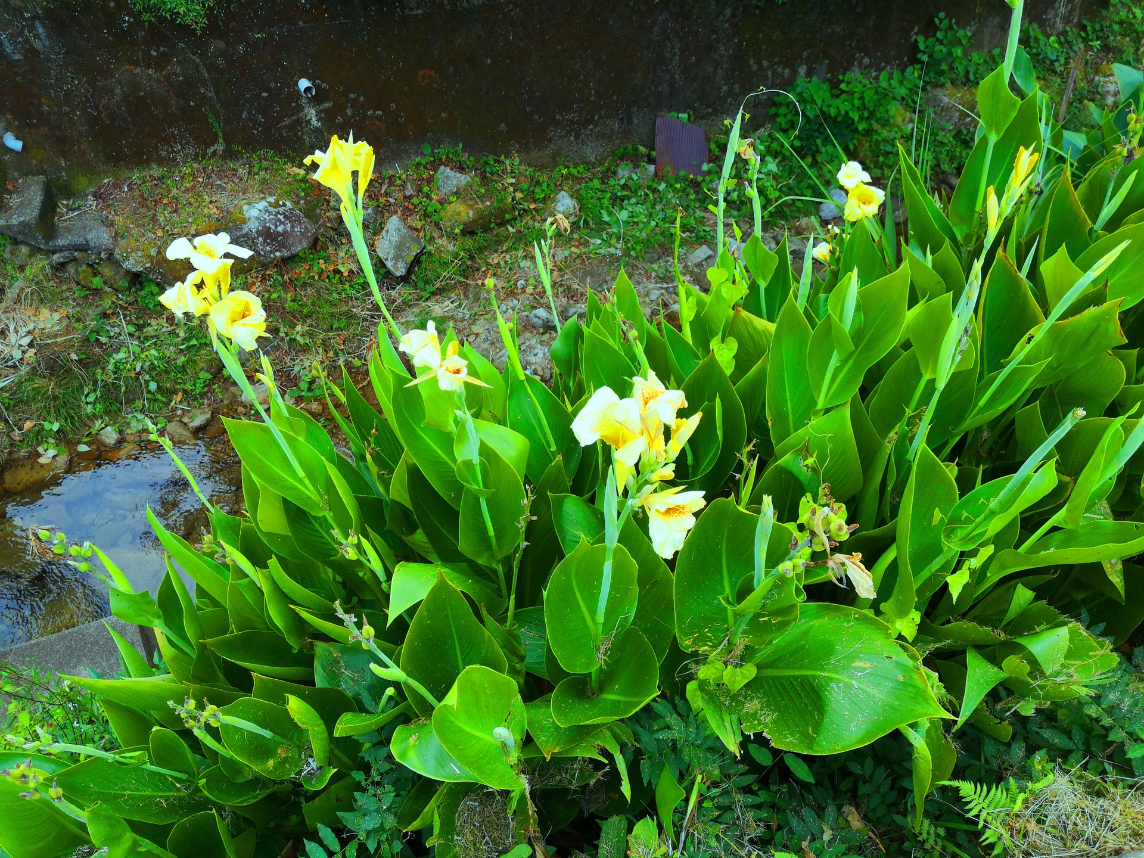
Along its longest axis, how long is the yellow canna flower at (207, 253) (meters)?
Around 0.128 m, longest side.
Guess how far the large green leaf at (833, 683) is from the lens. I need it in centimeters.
The camera is 130.8 cm from the large green leaf at (833, 683).
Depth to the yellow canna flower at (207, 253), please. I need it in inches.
52.4 in or so.
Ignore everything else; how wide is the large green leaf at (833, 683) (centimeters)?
Roughly 23.1 cm.
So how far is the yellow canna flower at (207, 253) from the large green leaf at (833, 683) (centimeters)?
I get 117.9 cm.
